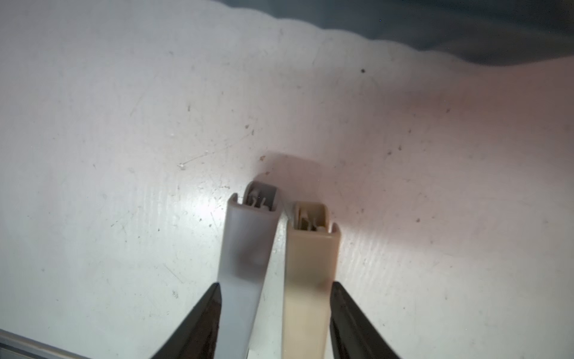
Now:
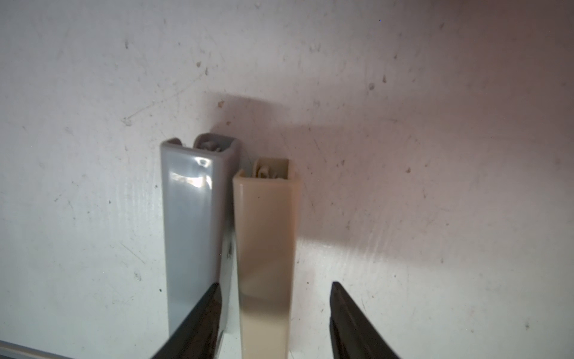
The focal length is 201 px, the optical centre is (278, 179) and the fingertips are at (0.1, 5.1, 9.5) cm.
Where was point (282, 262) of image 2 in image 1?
[314, 297]
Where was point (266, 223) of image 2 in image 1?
[305, 265]
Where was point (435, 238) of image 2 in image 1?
[440, 277]
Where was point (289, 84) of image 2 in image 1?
[321, 146]
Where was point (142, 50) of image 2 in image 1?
[201, 113]
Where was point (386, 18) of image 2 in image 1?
[403, 102]
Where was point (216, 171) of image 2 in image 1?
[271, 224]
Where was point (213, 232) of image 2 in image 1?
[260, 269]
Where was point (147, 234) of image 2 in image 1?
[188, 259]
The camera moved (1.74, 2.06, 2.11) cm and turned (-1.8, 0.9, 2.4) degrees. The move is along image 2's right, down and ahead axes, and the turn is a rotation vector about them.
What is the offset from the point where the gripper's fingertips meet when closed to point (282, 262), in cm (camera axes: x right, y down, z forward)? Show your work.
Match in image 1: (314, 297)
Lens distortion: small
With the camera's turn undone = (314, 297) rotated by (1.8, -0.9, -2.4) degrees = (315, 287)
Disparity in x = 315 - 282 = 33 px
Pixels from centre = 315 - 278 = 37 px
Depth = (focal length * move right - pixels from centre * move ahead) / disparity = (201 * 1.74 - 37 * 2.11) / 33 = (349.74 - 78.07) / 33 = 271.67 / 33 = 8.2 cm
Right of the camera ≈ 0.1 cm
Down from the camera ≈ 3.2 cm
Offset = (right, down, depth) - fingertips = (0.1, 3.2, 8.2) - (0.1, 5.1, 9.5) = (0.0, -1.9, -1.3) cm
Would closing now pinch that exact spot? no
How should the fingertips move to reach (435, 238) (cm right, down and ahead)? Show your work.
Match in image 1: (440, 277)
Lens distortion: small, but non-square pixels can throw off triangulation
Depth by eye ≈ 11.6 cm
Right of the camera ≈ 9.1 cm
Down from the camera ≈ 3.2 cm
Offset = (right, down, depth) - fingertips = (9.1, 3.2, 11.6) - (0.1, 5.1, 9.5) = (9.0, -1.9, 2.1) cm
Would closing now pinch that exact spot? no
